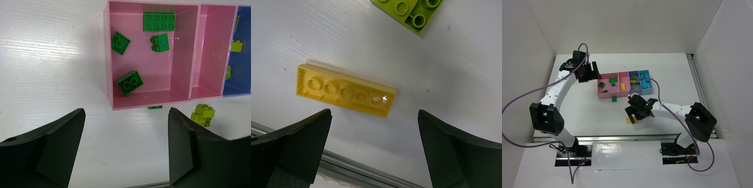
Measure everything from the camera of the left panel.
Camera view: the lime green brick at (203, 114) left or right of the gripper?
right
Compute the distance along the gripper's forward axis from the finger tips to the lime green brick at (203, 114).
12 centimeters
